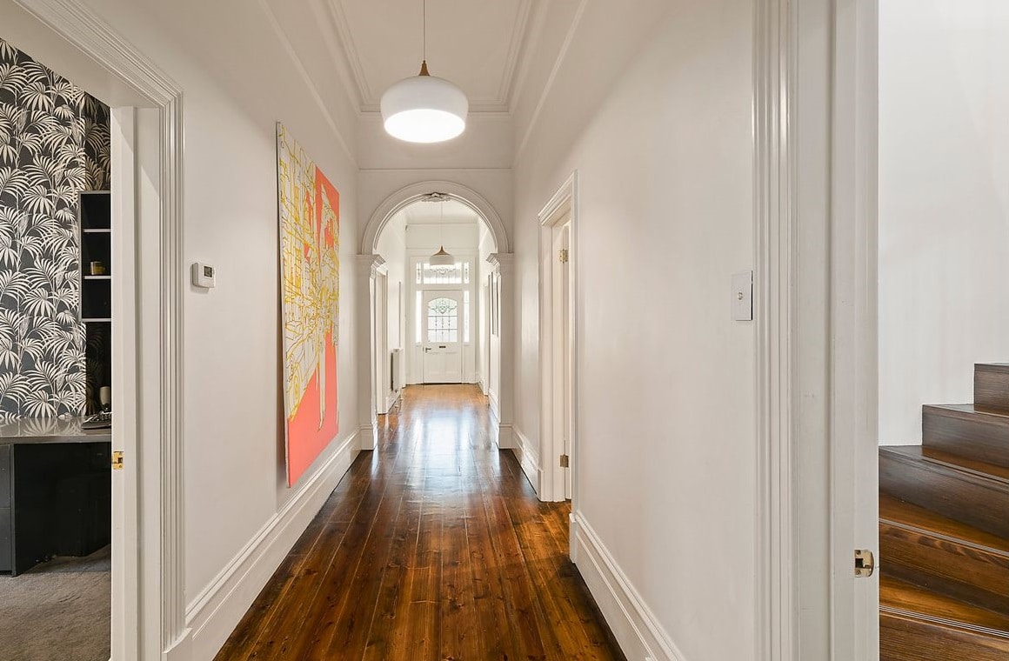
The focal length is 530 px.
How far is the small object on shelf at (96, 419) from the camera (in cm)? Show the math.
Endpoints: (81, 424), (111, 421)
Physical span ≈ 15.6 cm
Span in pixels = √((111 - 81)² + (424 - 421)²) = 30 px
Distance from the camera = focal length · physical span / span in pixels = 530 · 15.6 / 30 = 275.6 cm
